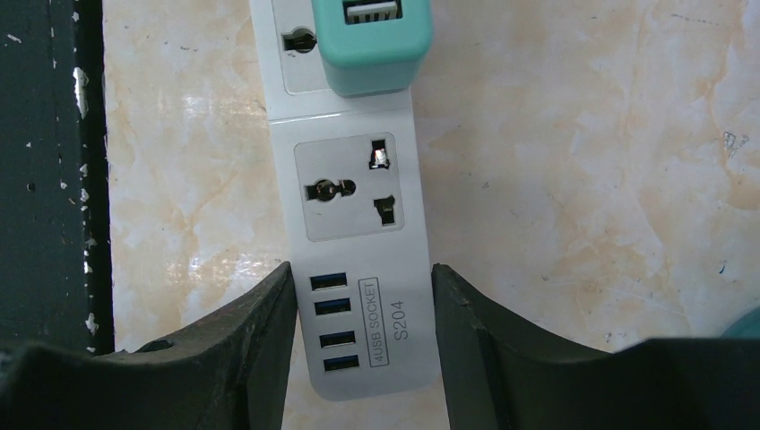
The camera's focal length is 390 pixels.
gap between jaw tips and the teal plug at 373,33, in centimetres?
9.0
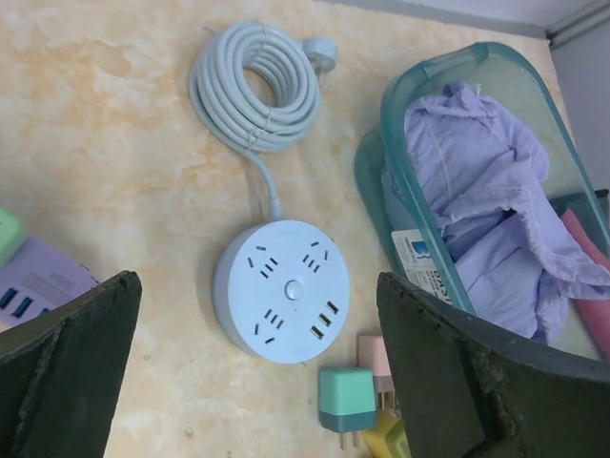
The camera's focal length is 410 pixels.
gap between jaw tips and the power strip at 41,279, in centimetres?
15.7
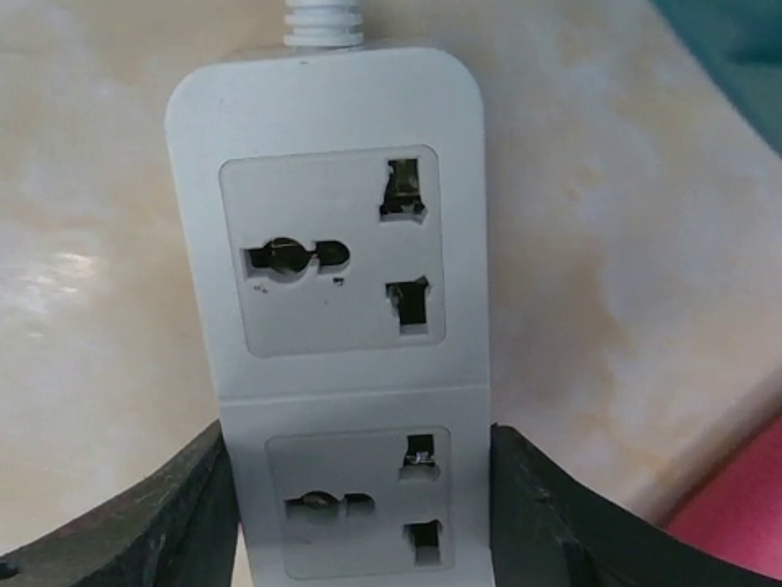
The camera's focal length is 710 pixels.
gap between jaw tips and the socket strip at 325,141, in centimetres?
6.6
